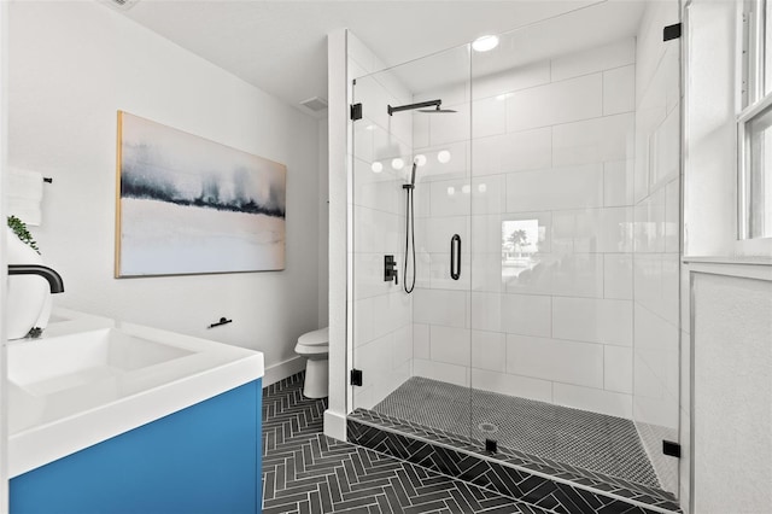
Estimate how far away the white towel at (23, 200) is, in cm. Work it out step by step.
Edge pixels: (27, 170), (27, 225)
True size ≈ 26.0 cm
Size in the image = 225 - 170 = 55 px
Focal length ≈ 340 px
Depth = focal length × true size / size in the image = 340 × 26.0 / 55 = 160.7 cm
